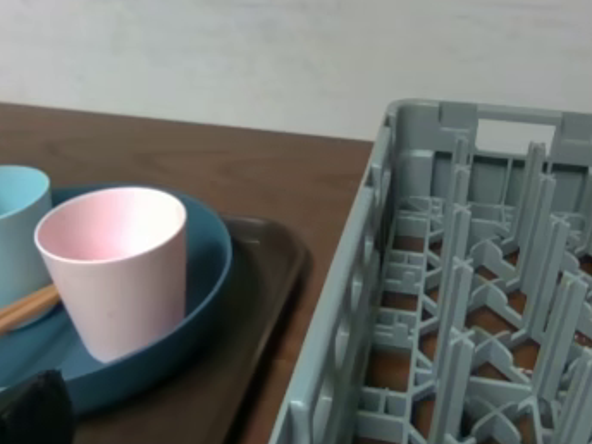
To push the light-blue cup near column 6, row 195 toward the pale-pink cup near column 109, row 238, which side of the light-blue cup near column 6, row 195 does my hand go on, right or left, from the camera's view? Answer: Left.
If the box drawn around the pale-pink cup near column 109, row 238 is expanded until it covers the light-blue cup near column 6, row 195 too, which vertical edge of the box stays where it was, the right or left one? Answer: Right.
